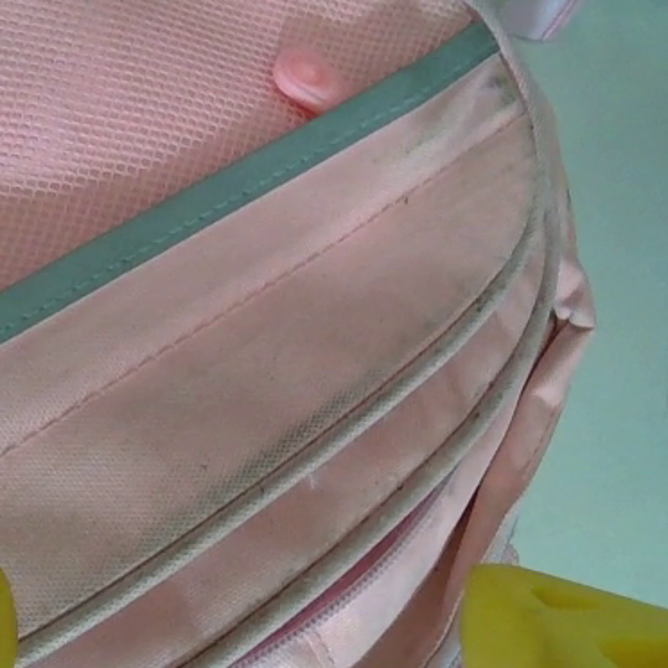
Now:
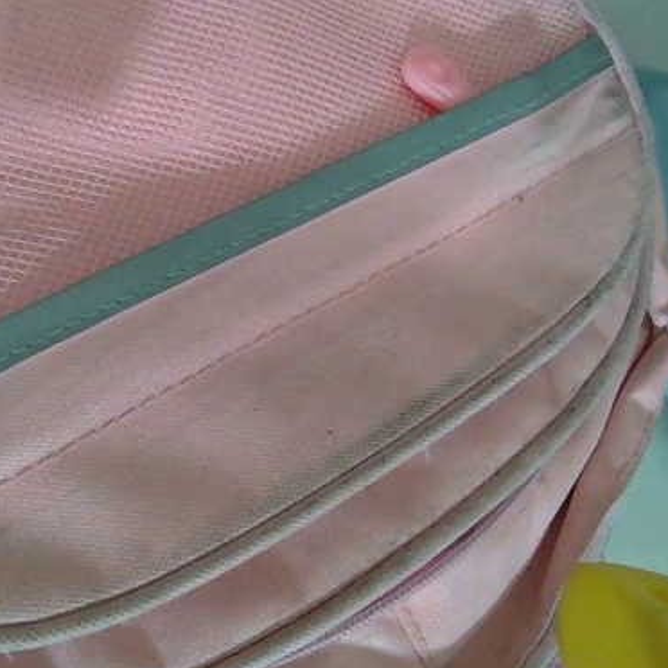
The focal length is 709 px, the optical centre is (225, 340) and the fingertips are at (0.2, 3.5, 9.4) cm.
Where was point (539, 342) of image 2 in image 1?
[428, 351]
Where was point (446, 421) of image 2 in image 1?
[329, 444]
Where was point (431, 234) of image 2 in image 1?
[311, 246]
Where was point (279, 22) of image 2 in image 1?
[135, 35]
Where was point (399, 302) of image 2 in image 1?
[278, 321]
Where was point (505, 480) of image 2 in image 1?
[407, 495]
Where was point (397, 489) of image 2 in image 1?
[290, 515]
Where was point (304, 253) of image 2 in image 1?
[173, 279]
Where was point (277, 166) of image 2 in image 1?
[141, 187]
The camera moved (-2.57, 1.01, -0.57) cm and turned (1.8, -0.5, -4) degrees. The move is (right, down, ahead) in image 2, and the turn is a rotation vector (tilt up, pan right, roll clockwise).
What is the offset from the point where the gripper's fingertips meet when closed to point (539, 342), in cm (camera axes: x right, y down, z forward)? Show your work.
Match in image 1: (428, 351)
Lens distortion: small
With the camera's turn undone = (428, 351) rotated by (-1.8, 0.5, 4) degrees = (433, 388)
Parallax in x = 433 - 539 = -106 px
Pixels from centre = 433 - 225 = 208 px
Depth = (focal length * move right - pixels from centre * move ahead) / parallax = (709 * (-2.57) - 208 * (-0.57)) / (-106) = (-1822.13 - (-118.56)) / (-106) = -1703.57 / (-106) = 16.1 cm
Right of the camera = (x - centre x) * depth / focal length = (539 - 225) * 16.1 / 709 = 7.1 cm
Down from the camera = (y - centre y) * depth / focal length = (342 - 340) * 16.1 / 709 = 0.0 cm
Offset = (right, down, depth) - fingertips = (7.1, 0.0, 16.1) - (0.2, 3.5, 9.4) = (6.9, -3.5, 6.7) cm
Would the fingertips close on that exact spot? no
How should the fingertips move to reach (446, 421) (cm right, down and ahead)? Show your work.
Match in image 1: (329, 444)
Lens distortion: small
With the camera's turn undone = (329, 444) rotated by (-1.8, 0.5, 4) degrees = (328, 474)
Parallax in x = 328 - 446 = -118 px
Pixels from centre = 328 - 225 = 103 px
Depth = (focal length * move right - pixels from centre * move ahead) / parallax = (709 * (-2.57) - 103 * (-0.57)) / (-118) = (-1822.13 - (-58.71)) / (-118) = -1763.42 / (-118) = 14.9 cm
Right of the camera = (x - centre x) * depth / focal length = (446 - 225) * 14.9 / 709 = 4.6 cm
Down from the camera = (y - centre y) * depth / focal length = (421 - 340) * 14.9 / 709 = 1.7 cm
Offset = (right, down, depth) - fingertips = (4.6, 1.7, 14.9) - (0.2, 3.5, 9.4) = (4.4, -1.8, 5.5) cm
Would the fingertips close on that exact spot? no
